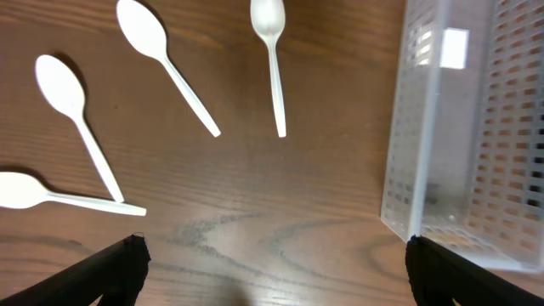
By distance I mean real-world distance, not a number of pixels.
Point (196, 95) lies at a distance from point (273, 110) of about 9 centimetres.
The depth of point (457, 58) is 32 centimetres.
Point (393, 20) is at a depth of 32 centimetres.
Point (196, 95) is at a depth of 30 centimetres.
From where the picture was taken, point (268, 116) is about 31 centimetres away.
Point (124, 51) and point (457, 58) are 38 centimetres apart.
